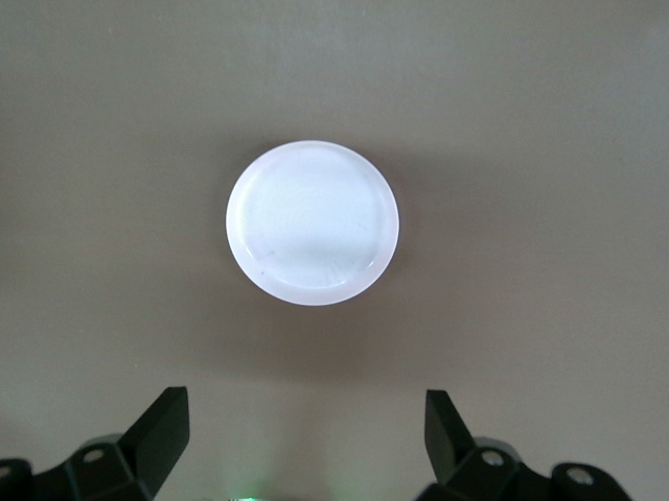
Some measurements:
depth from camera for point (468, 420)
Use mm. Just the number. 552
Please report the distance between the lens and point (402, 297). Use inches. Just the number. 19.1
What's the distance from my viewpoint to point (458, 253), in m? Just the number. 0.464
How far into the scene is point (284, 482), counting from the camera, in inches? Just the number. 23.6
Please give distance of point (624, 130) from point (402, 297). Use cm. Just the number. 29.2
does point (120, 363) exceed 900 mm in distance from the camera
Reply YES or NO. NO.
